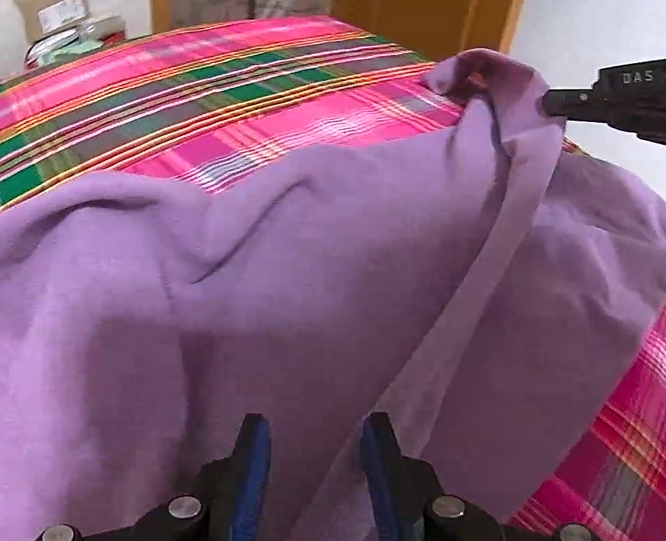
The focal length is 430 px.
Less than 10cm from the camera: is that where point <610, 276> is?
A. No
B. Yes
A
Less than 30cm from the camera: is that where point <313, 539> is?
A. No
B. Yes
B
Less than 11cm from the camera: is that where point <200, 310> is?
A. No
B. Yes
A
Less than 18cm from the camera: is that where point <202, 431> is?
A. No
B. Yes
B
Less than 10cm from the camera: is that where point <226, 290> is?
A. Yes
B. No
B
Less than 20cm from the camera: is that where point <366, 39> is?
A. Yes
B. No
B
